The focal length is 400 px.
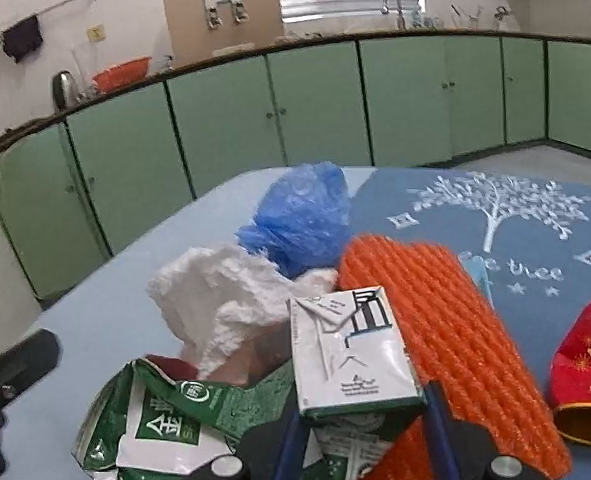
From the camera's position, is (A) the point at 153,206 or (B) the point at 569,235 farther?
(A) the point at 153,206

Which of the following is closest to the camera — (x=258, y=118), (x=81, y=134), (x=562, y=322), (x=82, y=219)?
(x=562, y=322)

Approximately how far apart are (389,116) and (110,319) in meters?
1.750

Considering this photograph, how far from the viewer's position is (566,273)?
0.258 m

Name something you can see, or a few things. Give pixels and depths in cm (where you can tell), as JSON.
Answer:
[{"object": "torn green packet", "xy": [158, 423], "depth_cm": 13.2}, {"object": "crumpled white tissue", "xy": [223, 297], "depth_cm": 20.2}, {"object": "blue plastic bag", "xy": [304, 216], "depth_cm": 29.7}, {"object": "orange foam net", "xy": [450, 326]}]

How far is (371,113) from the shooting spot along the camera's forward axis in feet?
5.960

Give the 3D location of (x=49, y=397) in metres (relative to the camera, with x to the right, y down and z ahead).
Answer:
(-0.214, 0.119, 0.268)

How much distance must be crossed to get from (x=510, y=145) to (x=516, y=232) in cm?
221.5

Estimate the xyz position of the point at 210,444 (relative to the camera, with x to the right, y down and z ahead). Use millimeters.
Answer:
(-34, 73, 130)

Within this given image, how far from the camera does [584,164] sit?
1823 millimetres

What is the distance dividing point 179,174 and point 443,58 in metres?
1.396

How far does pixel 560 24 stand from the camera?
85.24 inches

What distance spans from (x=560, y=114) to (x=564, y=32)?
2.742ft

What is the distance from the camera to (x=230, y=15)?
164.4 cm

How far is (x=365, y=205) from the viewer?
44.5 centimetres

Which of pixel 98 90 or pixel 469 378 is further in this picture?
pixel 98 90

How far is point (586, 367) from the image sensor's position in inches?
6.15

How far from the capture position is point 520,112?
2.077 m
